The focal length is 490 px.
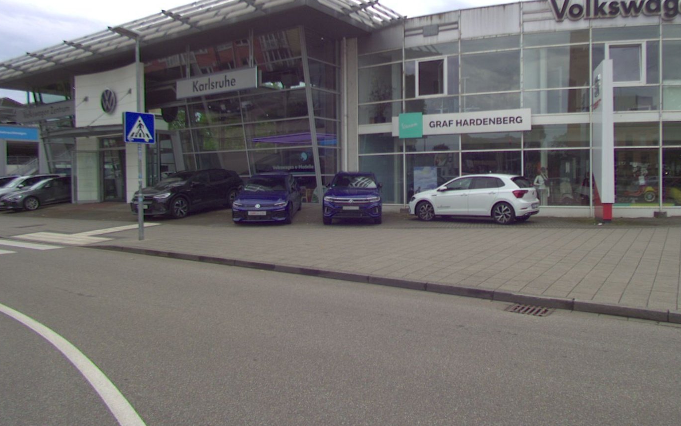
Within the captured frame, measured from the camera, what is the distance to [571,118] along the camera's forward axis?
16.0 metres

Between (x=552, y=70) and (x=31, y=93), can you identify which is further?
(x=31, y=93)

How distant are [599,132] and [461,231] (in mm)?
5520

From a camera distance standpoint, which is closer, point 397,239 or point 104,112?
point 397,239

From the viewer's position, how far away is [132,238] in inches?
531

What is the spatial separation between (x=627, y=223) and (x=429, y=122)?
23.8 feet

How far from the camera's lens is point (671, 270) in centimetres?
746

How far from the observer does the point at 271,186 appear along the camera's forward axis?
1807 centimetres

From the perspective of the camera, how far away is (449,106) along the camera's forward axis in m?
19.1

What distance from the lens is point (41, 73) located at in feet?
87.7

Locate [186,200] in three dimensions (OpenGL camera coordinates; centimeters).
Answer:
(-545, 46, -1807)

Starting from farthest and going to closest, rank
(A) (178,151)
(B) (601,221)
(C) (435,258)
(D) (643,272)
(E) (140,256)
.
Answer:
(A) (178,151)
(B) (601,221)
(E) (140,256)
(C) (435,258)
(D) (643,272)

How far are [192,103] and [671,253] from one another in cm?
2172

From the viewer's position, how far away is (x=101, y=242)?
1327cm

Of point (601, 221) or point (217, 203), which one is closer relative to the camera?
point (601, 221)

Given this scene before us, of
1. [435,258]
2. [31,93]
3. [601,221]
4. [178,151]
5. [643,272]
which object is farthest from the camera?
[31,93]

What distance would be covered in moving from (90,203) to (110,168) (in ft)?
20.3

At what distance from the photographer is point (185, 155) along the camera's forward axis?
78.4ft

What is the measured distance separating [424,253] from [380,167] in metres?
11.7

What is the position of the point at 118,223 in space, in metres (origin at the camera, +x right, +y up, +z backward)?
(-7.67, -0.32, -17.83)

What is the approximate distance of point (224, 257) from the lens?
32.3 feet

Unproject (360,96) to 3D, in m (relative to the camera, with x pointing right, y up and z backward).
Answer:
(0.84, 4.64, -20.00)

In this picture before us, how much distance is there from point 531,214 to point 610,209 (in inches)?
90.8
